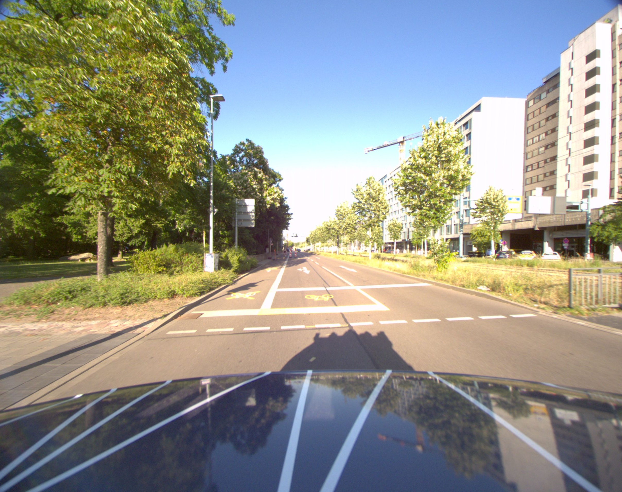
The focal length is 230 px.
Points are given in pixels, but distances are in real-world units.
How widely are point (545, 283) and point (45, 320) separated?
14370mm

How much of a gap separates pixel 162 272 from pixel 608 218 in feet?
129

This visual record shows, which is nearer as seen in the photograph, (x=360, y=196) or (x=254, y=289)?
(x=254, y=289)

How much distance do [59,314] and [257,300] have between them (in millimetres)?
4749

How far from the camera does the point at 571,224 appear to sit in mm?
36563

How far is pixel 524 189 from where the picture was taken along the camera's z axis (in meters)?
51.8

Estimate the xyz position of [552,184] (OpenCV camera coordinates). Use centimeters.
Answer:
(4718, -1199, 4632)

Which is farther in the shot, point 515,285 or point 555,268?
point 555,268

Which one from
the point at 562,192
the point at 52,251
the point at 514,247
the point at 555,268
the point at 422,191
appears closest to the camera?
the point at 422,191

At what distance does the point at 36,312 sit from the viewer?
18.4ft

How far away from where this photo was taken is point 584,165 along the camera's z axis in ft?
129

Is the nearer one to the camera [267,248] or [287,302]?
[287,302]

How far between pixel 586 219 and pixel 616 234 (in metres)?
4.17

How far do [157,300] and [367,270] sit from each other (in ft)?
41.1

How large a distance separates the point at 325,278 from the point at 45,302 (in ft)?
33.2

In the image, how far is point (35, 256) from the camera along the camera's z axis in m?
32.1

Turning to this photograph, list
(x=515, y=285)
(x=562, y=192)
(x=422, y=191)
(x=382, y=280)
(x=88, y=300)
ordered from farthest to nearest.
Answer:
1. (x=562, y=192)
2. (x=422, y=191)
3. (x=382, y=280)
4. (x=515, y=285)
5. (x=88, y=300)

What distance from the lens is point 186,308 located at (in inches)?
254

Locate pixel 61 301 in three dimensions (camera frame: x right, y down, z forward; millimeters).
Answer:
(-6293, 1410, 5835)

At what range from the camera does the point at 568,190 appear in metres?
41.4

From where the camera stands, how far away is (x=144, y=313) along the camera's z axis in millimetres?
5815

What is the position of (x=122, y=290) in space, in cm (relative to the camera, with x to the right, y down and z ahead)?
(-533, 126, 654)

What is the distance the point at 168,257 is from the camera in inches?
452
